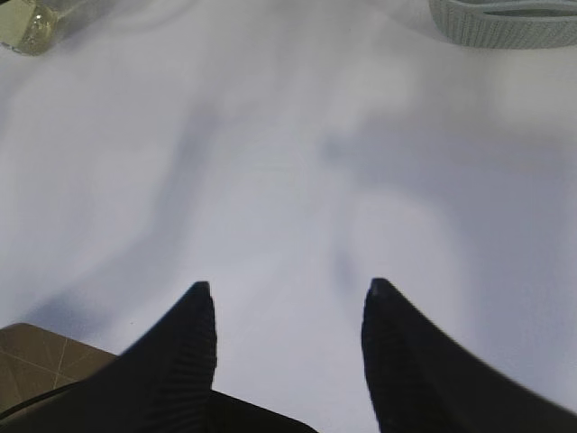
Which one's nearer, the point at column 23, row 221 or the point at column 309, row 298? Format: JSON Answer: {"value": "point at column 309, row 298"}
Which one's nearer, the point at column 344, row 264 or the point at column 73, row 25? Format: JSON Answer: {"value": "point at column 344, row 264"}
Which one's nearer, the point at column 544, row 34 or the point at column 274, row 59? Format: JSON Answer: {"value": "point at column 544, row 34"}
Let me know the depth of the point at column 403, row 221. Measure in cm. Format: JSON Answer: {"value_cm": 37.9}
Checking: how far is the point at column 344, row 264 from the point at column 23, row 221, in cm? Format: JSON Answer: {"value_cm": 35.3}
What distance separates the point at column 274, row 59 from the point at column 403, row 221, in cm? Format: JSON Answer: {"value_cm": 19.7}
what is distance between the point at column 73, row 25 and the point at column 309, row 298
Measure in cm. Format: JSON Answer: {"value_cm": 39.8}
